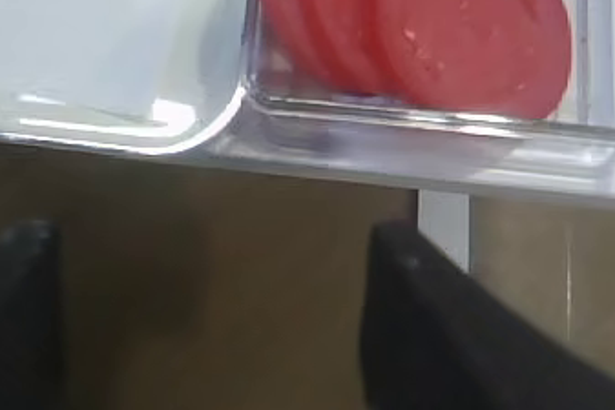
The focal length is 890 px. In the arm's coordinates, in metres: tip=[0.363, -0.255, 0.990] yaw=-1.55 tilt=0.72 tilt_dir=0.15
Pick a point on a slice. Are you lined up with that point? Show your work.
Slice: at (473, 31)
Going straight down, the gripper lands at: (301, 399)
Error right in the picture ≈ 0.069 m
Error up in the picture ≈ 0.102 m
Picture right, in the arm's axes = (cos(yaw), sin(yaw)) = (cos(-1.55), sin(-1.55)) = (0.021, -1.000)
Picture up, in the arm's axes = (-sin(yaw), cos(yaw)) = (1.000, 0.021)
Move = error right * picture right + error up * picture up = 0.069 * (0.021, -1.000) + 0.102 * (1.000, 0.021) = (0.103, -0.067) m
Target = tip + move = (0.363, -0.255) + (0.103, -0.067) = (0.466, -0.322) m
Length of the move = sqrt(0.103^2 + (-0.067)^2) = 0.123 m
Lined up (within 0.02 m)? 0.123 >= 0.02, so no
